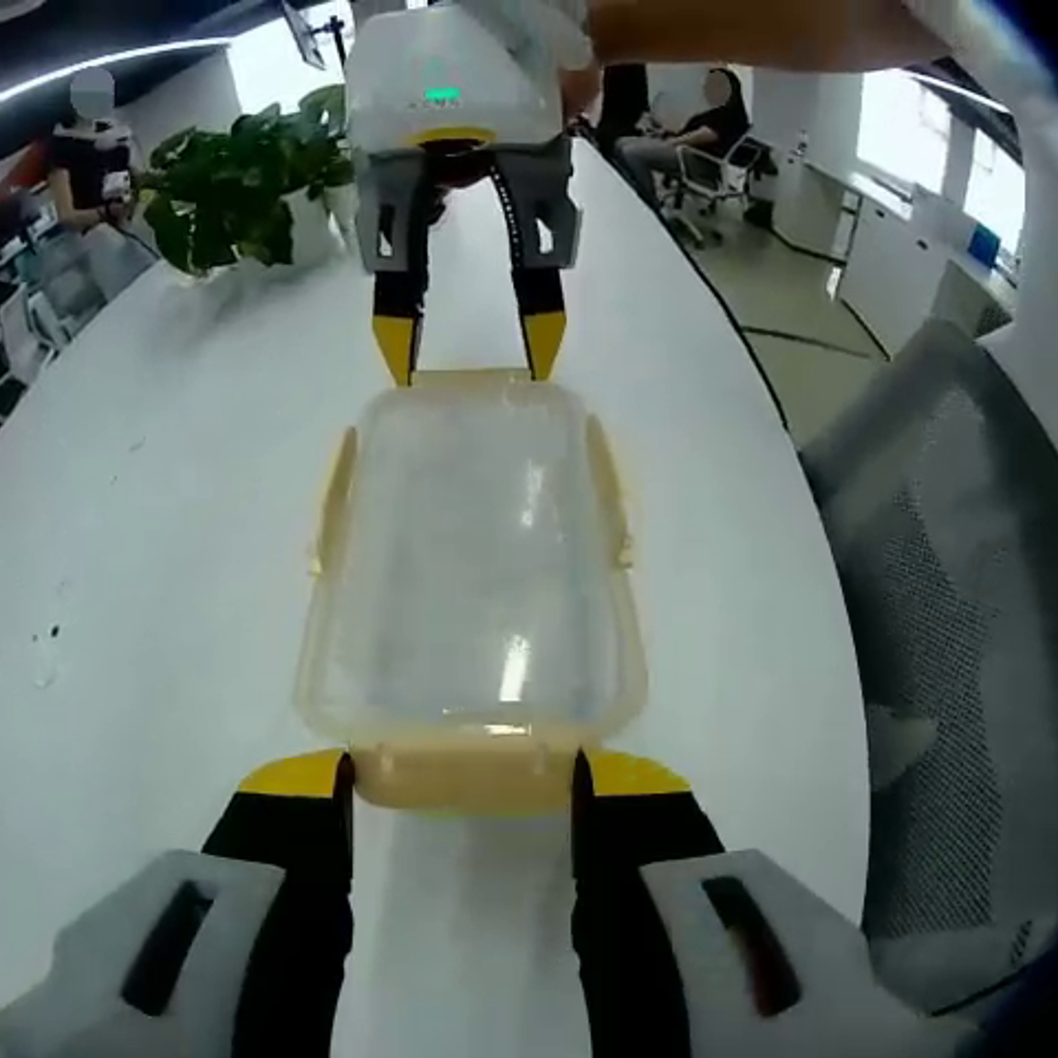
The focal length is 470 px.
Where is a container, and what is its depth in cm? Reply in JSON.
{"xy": [474, 644], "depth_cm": 17.8}
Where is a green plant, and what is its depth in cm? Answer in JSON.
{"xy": [214, 186], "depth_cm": 38.1}
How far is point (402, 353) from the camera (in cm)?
21.3
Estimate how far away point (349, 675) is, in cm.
17.6
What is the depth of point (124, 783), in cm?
19.9
